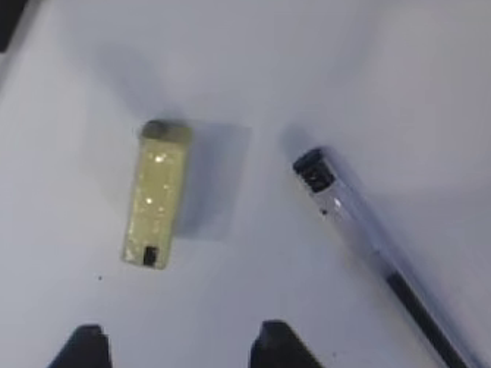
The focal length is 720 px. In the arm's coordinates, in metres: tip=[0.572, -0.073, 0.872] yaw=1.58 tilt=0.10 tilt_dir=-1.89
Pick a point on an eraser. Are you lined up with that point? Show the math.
Eraser: pixel (154, 214)
Going straight down, the gripper lands at: (196, 182)
Error right in the picture ≈ -0.009 m
Error up in the picture ≈ 0.000 m
Picture right, in the arm's axes = (cos(yaw), sin(yaw)) = (cos(1.58), sin(1.58)) = (-0.009, 1.000)
Picture up, in the arm's axes = (-sin(yaw), cos(yaw)) = (-1.000, -0.009)
Move = error right × picture right + error up × picture up = -0.009 × (-0.009, 1.000) + 0.000 × (-1.000, -0.009) = (0.000, -0.009) m
Target = tip + move = (0.572, -0.073) + (0.000, -0.009) = (0.572, -0.082) m
Length of the move = √(0.000² + (-0.009)²) = 0.009 m
Lined up (within 0.02 m)? 0.009 < 0.02, so yes
